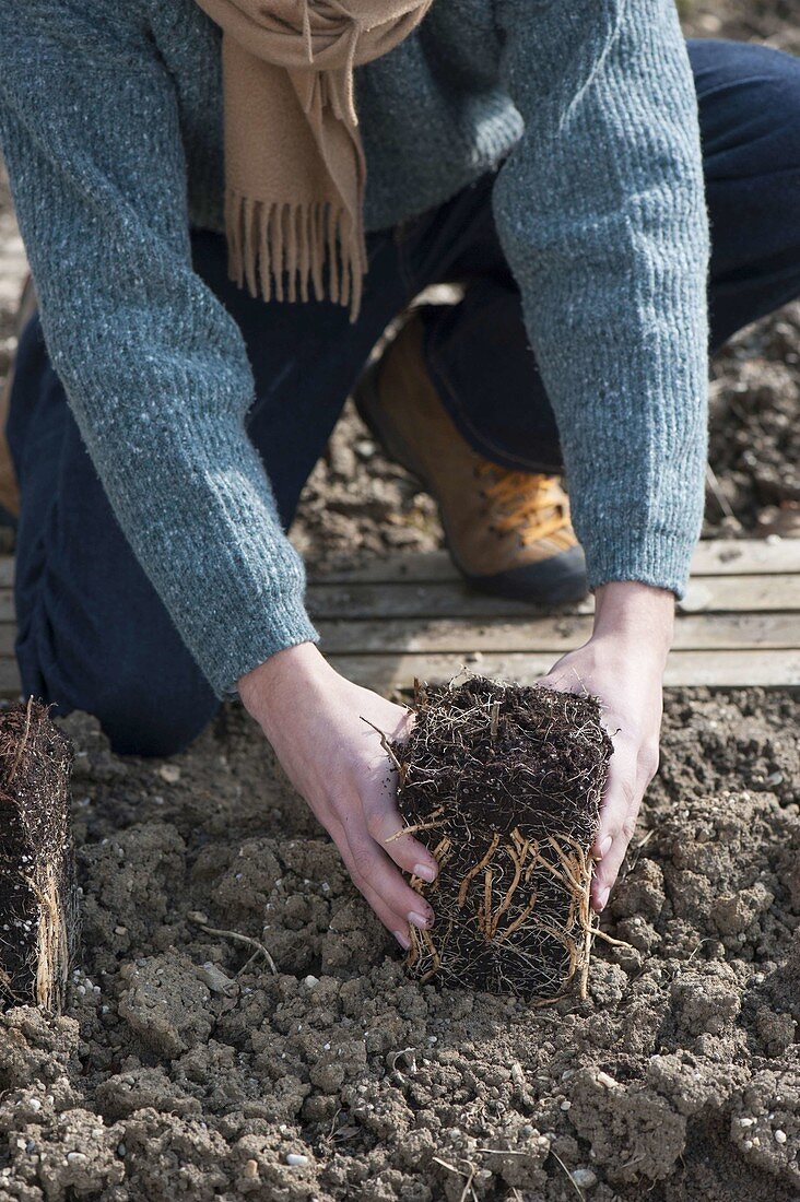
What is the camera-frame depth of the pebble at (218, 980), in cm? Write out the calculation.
Edges: (199, 966), (235, 995)
Actual span across the line of sight: about 5.7 cm
Span in pixels = sqrt((235 - 199)^2 + (995 - 966)^2) = 46 px
Focal length: about 1210 px
Distance from the camera = focal length * actual span / span in pixels = 1210 * 5.7 / 46 = 149.9 cm
